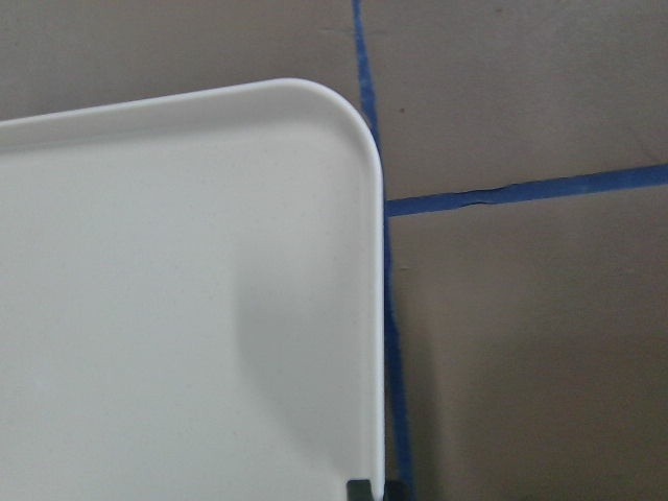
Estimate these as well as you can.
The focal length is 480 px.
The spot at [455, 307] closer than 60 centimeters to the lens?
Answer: Yes
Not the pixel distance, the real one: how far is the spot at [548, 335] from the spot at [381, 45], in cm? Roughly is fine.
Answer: That's roughly 20 centimeters.
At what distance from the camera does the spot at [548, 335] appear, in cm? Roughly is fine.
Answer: It's 26 centimeters away.
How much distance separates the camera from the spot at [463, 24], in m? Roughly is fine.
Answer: Maybe 0.28 meters.
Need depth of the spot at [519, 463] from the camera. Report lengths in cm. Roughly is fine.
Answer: Approximately 27 centimeters.
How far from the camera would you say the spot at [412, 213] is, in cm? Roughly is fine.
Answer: That's 29 centimeters.
